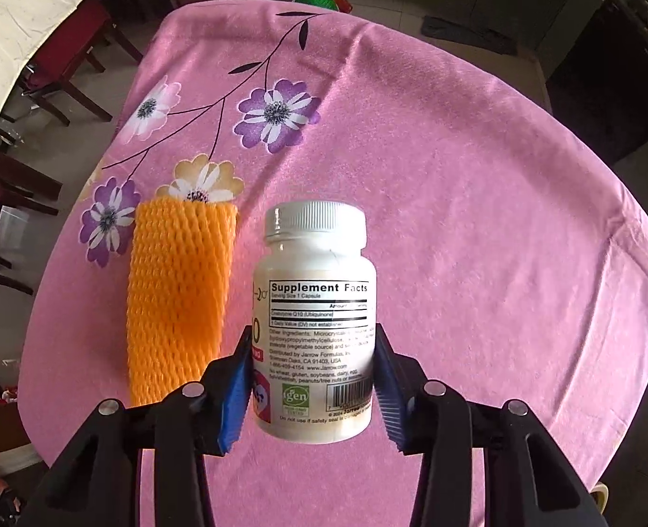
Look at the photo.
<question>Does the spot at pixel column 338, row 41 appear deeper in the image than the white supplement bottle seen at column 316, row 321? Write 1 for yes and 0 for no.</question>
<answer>1</answer>
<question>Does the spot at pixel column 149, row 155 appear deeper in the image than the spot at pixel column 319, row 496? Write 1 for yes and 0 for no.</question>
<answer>1</answer>
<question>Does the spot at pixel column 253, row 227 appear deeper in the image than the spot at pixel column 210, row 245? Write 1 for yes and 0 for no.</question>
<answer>1</answer>
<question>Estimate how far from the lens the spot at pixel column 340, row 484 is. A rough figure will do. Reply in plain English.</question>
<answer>Somewhere near 138 millimetres.</answer>
